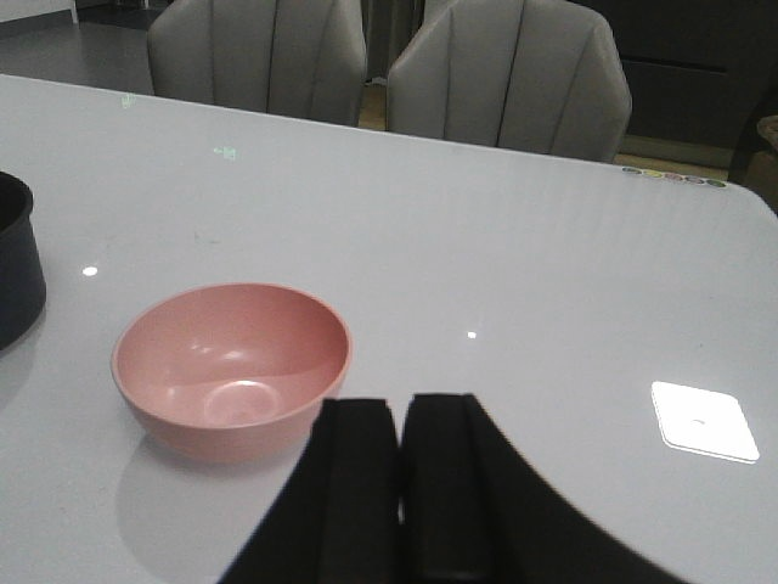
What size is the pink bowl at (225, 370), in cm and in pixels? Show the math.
True span ≈ 13.0 cm
Edge pixels: (130, 405), (347, 332)
Apparent span = √((347 − 130)² + (405 − 332)²) = 229 px
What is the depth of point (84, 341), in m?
0.433
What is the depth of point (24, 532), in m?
0.306
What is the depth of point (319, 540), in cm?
7.9
